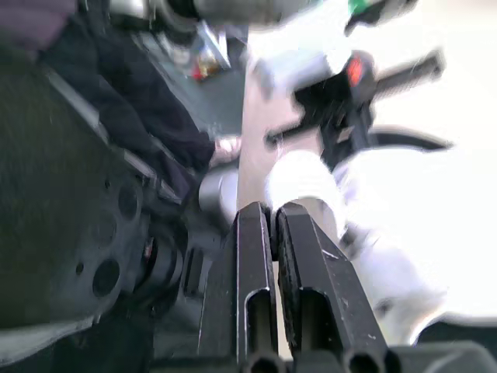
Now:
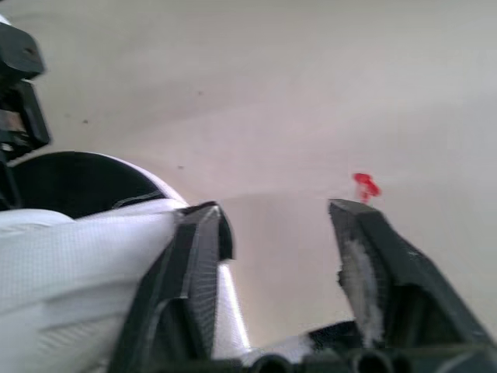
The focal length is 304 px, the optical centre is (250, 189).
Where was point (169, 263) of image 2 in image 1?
on the gripper
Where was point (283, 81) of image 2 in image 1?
out of view
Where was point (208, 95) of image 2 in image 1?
out of view
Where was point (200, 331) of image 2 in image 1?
on the gripper
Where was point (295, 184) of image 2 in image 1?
out of view
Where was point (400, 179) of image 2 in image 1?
out of view
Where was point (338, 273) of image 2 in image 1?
on the gripper
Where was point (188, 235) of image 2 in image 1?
on the gripper
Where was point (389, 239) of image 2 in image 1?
on the gripper
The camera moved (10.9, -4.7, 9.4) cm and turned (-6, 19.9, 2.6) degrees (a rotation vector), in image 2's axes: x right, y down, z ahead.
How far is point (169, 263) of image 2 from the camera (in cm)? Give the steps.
In image 1: it moves with the camera, so can't triangulate
Depth by eye ~ 7.1 cm
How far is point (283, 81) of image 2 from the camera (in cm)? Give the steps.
In image 1: out of view, so can't triangulate
Depth by eye ~ 14.7 cm
